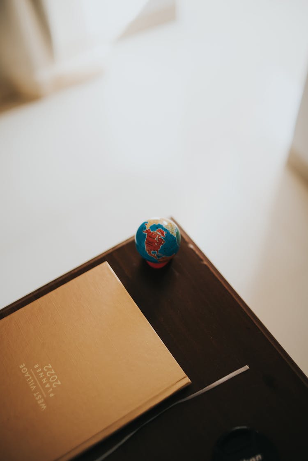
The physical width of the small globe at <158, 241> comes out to 0.045 m.
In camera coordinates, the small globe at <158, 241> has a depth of 0.569 m.
